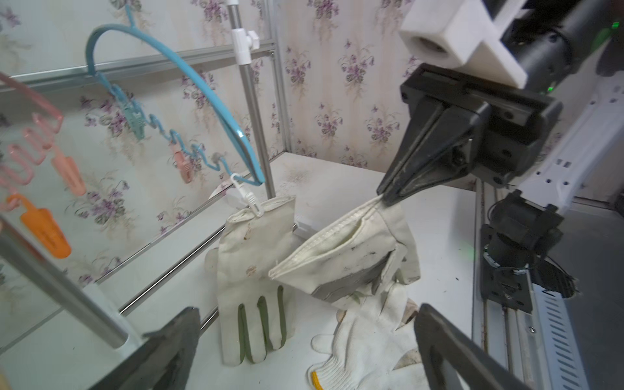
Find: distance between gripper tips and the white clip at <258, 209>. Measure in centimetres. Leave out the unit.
23.9
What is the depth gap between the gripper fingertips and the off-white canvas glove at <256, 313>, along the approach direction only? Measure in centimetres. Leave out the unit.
17.8
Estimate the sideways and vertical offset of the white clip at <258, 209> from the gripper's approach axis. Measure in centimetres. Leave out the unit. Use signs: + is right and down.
[-7.2, 7.8]
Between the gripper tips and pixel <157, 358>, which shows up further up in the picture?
the gripper tips
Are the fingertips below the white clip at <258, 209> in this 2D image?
yes
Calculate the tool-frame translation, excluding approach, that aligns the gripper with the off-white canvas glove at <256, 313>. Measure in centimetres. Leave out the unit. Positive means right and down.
[-8.5, 24.5]
